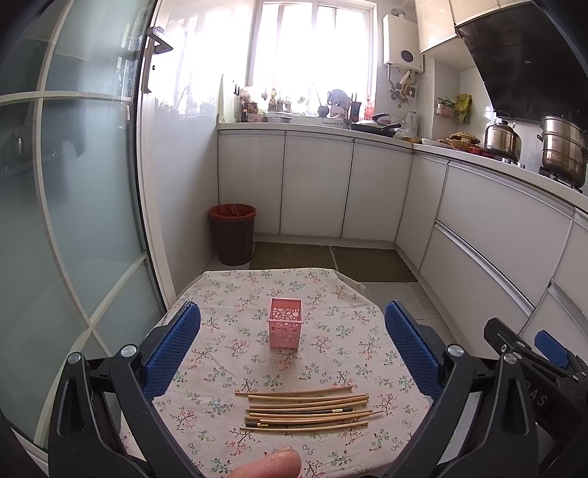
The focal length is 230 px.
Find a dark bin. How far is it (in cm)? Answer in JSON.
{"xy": [231, 221], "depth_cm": 113.5}
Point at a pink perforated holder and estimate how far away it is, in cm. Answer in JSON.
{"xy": [284, 317], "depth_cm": 48.5}
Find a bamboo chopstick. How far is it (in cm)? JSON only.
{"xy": [348, 387], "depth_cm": 39.7}
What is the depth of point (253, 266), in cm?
127.8
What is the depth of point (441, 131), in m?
1.33
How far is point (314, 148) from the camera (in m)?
1.24
